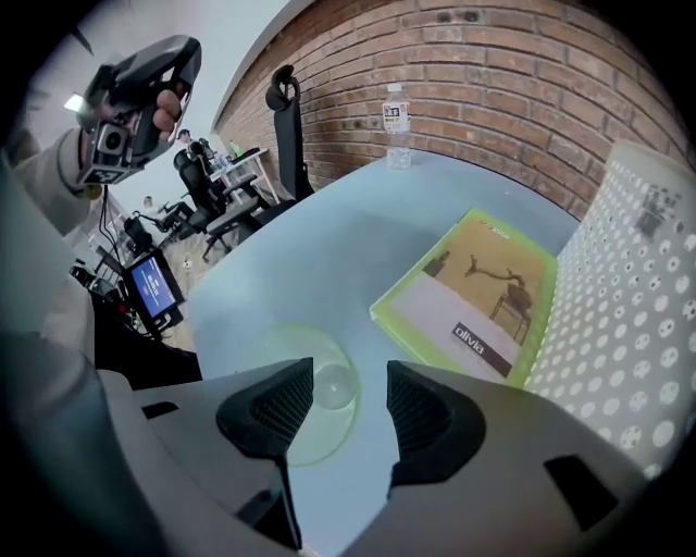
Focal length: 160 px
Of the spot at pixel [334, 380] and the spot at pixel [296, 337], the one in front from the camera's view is the spot at pixel [334, 380].
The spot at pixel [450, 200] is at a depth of 28.1 centimetres.
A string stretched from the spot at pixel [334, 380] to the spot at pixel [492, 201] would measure 42.9 centimetres.
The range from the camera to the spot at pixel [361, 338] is 17.5 centimetres.
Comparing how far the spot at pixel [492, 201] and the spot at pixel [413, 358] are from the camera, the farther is the spot at pixel [492, 201].
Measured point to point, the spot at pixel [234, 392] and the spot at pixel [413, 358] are 14.5 centimetres apart.
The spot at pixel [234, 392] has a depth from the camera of 5.1 centimetres.
